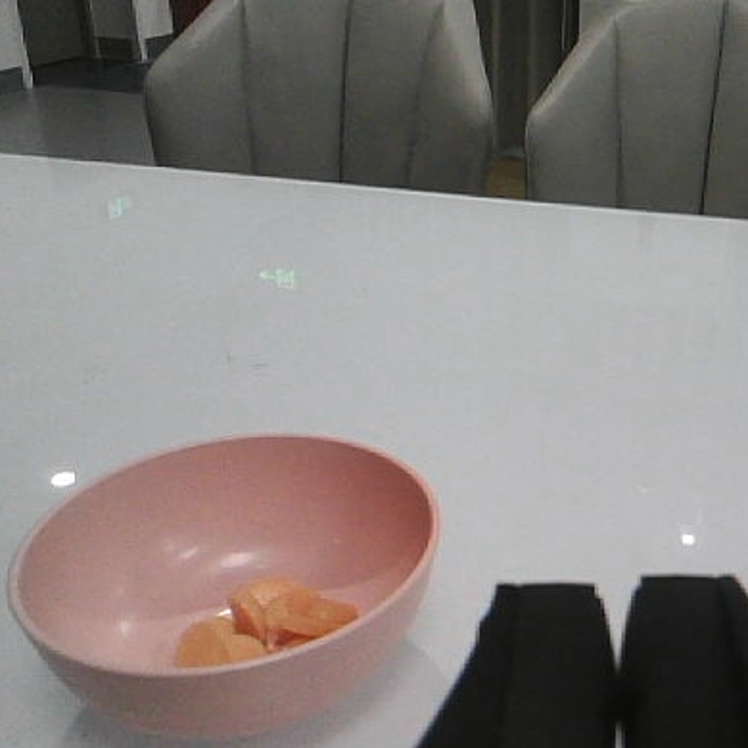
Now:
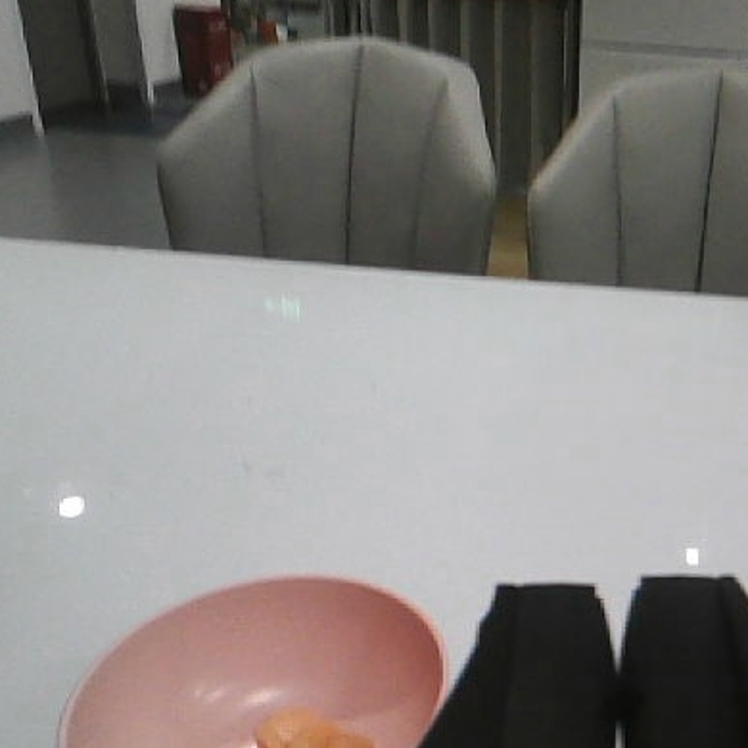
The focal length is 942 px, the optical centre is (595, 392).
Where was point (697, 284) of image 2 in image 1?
[699, 211]
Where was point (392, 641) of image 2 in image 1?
[378, 504]
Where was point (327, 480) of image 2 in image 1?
[313, 370]
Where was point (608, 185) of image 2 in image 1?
[609, 113]
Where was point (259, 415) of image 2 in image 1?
[243, 310]
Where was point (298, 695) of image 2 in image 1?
[278, 560]
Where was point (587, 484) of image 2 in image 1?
[587, 379]
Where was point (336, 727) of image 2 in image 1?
[318, 591]
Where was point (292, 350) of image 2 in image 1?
[278, 252]
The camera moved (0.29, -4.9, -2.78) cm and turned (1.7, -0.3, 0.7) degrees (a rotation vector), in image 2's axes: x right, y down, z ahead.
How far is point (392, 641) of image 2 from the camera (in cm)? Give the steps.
Match in image 1: (378, 504)
Lens distortion: small
Corrected for the turn = (378, 504) rotated by (-1.7, 0.3, -0.7) degrees = (384, 535)
Disparity in y = 535 - 641 = -106 px
Pixels from centre = 535 - 392 = 143 px
Depth = (focal length × move down - pixels from centre × move ahead) / disparity = (942 × (-4.9) - 143 × (-2.78)) / (-106) = (-4615.8 - (-397.54)) / (-106) = -4218.26 / (-106) = 39.8 cm
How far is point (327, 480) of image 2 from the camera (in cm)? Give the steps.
Match in image 1: (313, 370)
Lens distortion: small
Corrected for the turn = (313, 370) rotated by (-1.7, 0.3, -0.7) degrees = (318, 401)
Disparity in y = 401 - 480 = -79 px
Pixels from centre = 401 - 392 = 9 px
Depth = (focal length × move down - pixels from centre × move ahead) / disparity = (942 × (-4.9) - 9 × (-2.78)) / (-79) = (-4615.8 - (-25.02)) / (-79) = -4590.78 / (-79) = 58.1 cm
